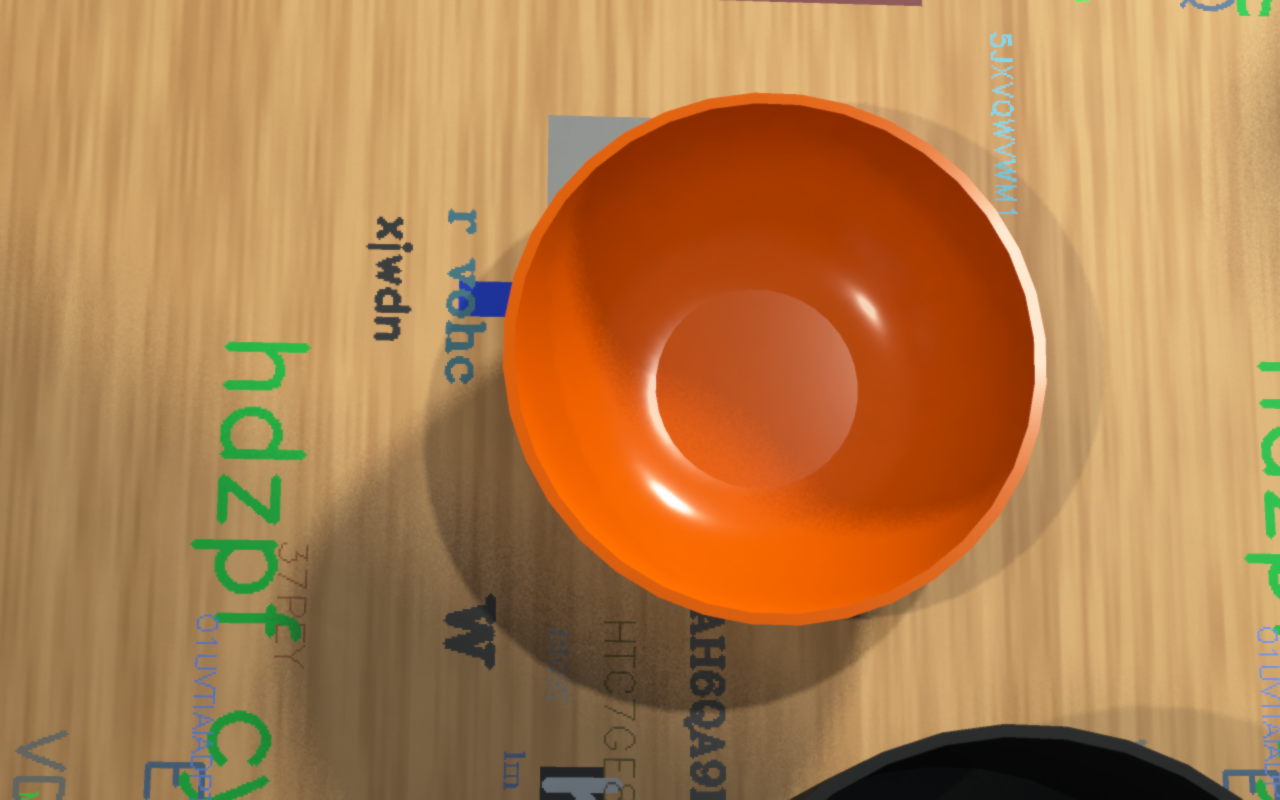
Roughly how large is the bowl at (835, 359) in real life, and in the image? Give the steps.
Actual size ~ 14.2 cm
Endpoints: (503, 359), (1045, 359)
Size in pixels = 1045 - 503 = 542 px
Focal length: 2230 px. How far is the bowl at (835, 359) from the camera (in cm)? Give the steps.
Depth = focal length * actual size / size in pixels = 2230 * 14.2 / 542 = 58.4 cm
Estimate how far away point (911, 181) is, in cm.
60.7
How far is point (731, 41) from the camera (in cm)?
65.0
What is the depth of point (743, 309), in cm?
62.9
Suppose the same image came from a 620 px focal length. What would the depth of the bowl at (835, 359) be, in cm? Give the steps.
Depth = focal length * actual size / size in pixels = 620 * 14.2 / 542 = 16.2 cm
